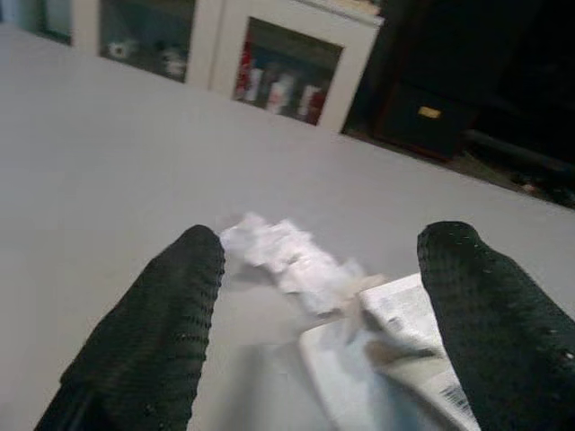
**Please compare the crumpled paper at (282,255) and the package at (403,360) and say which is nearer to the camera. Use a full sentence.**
Of the crumpled paper at (282,255) and the package at (403,360), the one in front from the camera's view is the package.

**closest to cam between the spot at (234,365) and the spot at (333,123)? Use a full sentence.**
Comparing how far the spot at (234,365) and the spot at (333,123) are from the camera, the nearer is the spot at (234,365).

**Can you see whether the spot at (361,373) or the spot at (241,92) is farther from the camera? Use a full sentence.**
For the spot at (361,373) versus the spot at (241,92), the deeper object is the spot at (241,92).

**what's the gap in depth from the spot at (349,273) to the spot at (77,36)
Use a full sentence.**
The spot at (77,36) is more remote from the camera than the spot at (349,273) by 67.7 cm.

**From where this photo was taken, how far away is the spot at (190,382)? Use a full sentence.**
Seen from the camera, the spot at (190,382) lies at a depth of 6.9 cm.

